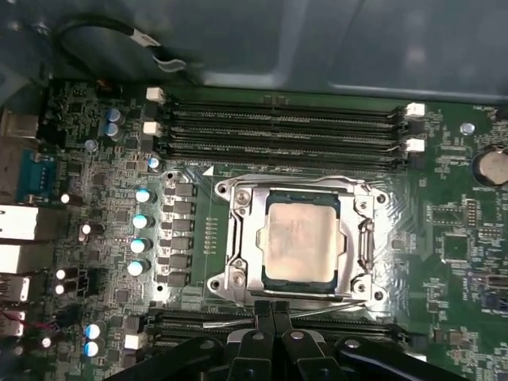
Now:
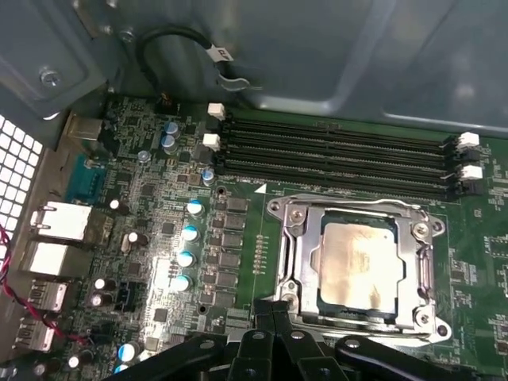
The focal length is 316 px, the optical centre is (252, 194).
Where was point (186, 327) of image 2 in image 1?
[146, 305]
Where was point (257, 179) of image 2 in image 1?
[204, 162]
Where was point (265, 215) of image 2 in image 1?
[213, 198]
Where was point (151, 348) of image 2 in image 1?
[116, 325]
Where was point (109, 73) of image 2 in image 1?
[29, 72]
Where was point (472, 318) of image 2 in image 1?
[408, 283]
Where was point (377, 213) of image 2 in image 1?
[321, 191]
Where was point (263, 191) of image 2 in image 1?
[211, 174]
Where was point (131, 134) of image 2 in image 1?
[76, 122]
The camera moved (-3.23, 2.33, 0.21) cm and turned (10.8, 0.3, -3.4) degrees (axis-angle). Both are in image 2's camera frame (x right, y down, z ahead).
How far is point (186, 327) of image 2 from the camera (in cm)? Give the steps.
Same point in image 1: (146, 305)
Lens distortion: small
With the camera's turn undone = (146, 305) rotated by (-10.8, -0.3, 3.4) degrees = (126, 370)
Shift in x = 126 - 186 = -60 px
Pixels from centre = 126 - 252 = -126 px
Depth = (focal length · move right - pixels from centre · move ahead) / shift = (316 · (-3.23) - (-126) · 0.21) / (-60) = (-1020.68 - (-26.46)) / (-60) = -994.22 / (-60) = 16.6 cm
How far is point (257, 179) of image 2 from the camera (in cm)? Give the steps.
Same point in image 1: (204, 162)
Lens distortion: small
With the camera's turn undone = (204, 162) rotated by (-10.8, -0.3, 3.4) degrees = (203, 219)
Shift in x = 203 - 257 = -54 px
Pixels from centre = 203 - 252 = -49 px
Depth = (focal length · move right - pixels from centre · move ahead) / shift = (316 · (-3.23) - (-49) · 0.21) / (-54) = (-1020.68 - (-10.29)) / (-54) = -1010.39 / (-54) = 18.7 cm
